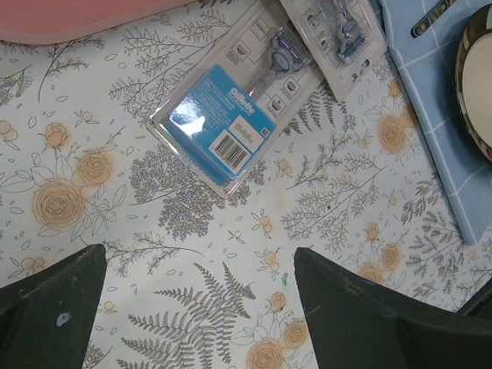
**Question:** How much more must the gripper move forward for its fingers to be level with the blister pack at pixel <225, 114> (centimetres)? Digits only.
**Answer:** 18.1

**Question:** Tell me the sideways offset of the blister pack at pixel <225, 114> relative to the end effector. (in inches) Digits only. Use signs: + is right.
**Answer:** +0.8

